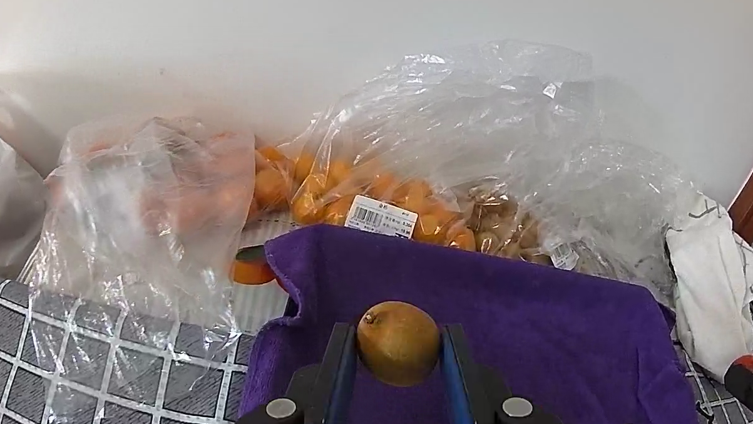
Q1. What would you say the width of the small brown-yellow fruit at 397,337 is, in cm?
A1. 2.4 cm

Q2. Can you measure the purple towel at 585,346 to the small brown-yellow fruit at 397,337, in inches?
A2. It's about 10.3 in.

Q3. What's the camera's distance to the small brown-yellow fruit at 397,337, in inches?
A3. I'd estimate 4.2 in.

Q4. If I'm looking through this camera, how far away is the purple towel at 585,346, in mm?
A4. About 299 mm.

